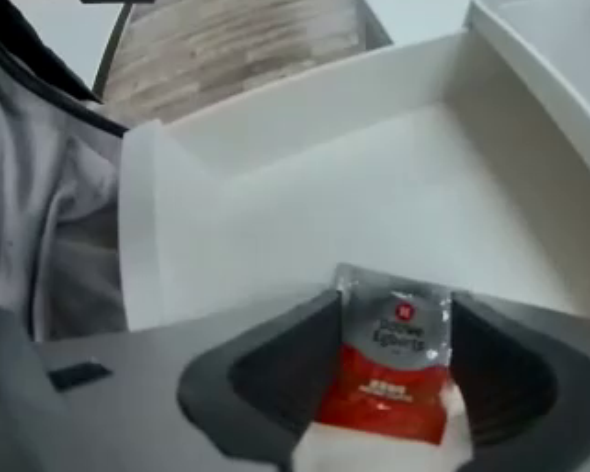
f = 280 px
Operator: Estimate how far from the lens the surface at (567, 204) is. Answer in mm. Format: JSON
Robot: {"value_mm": 93}
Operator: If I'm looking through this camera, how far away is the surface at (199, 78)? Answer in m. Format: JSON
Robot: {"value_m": 1.233}
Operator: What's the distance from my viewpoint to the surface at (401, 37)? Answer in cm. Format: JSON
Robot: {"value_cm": 16.4}
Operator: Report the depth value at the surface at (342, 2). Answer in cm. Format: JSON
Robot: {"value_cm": 113.0}
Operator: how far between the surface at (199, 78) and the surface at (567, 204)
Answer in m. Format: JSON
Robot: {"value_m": 1.480}
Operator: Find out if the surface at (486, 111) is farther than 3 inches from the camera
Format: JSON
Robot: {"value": true}
